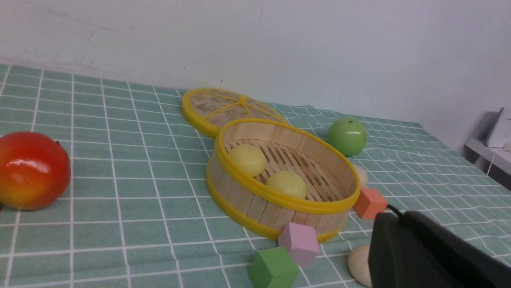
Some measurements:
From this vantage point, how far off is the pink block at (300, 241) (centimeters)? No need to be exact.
42cm
